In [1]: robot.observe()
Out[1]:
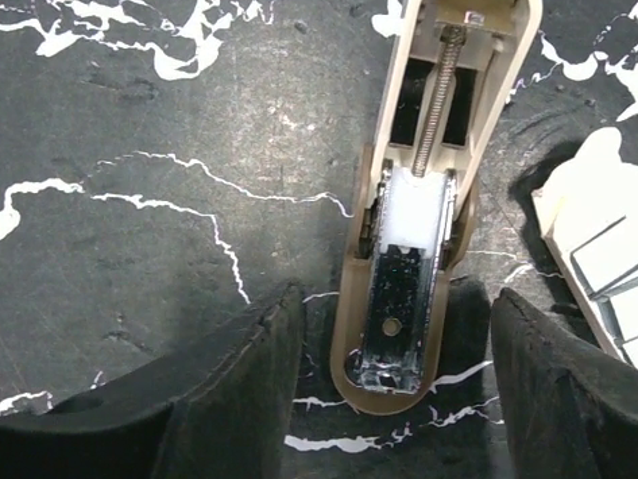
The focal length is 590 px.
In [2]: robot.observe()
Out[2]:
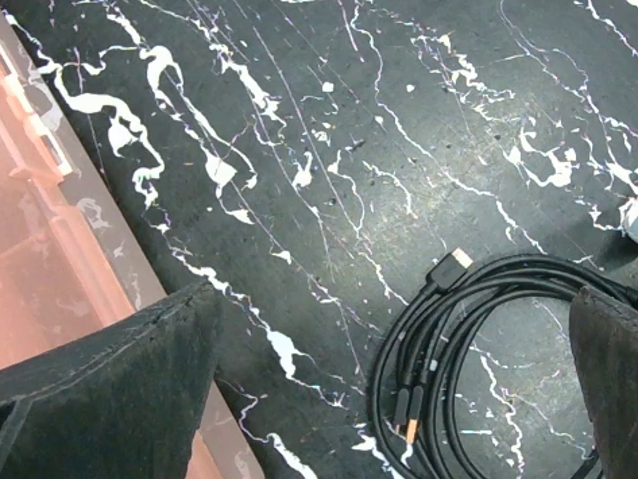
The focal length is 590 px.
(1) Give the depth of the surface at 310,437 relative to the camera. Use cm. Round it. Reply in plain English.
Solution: Looks like 33cm.
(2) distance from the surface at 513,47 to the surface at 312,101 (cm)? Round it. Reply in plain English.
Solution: I get 13cm.
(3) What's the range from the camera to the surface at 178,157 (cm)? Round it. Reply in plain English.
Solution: Approximately 35cm.
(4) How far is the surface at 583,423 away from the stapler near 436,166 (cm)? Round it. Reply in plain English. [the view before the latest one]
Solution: The distance is about 7cm.
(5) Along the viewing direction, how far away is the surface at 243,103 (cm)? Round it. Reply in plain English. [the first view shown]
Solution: Its depth is about 15cm.
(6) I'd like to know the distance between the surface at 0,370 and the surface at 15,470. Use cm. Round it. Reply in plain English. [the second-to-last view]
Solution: Estimated: 12cm.
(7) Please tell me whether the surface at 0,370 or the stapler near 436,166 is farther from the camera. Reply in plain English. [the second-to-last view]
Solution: The surface at 0,370 sits farther back.
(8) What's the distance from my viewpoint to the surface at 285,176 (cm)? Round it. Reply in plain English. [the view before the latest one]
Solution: 15cm from the camera.
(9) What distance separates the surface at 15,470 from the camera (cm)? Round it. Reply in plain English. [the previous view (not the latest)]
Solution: 5cm.
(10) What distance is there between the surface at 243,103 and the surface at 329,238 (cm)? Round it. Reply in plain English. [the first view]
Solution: About 4cm.
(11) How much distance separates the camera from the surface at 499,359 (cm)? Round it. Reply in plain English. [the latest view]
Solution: 32cm from the camera.
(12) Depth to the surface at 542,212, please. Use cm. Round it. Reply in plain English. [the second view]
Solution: About 33cm.
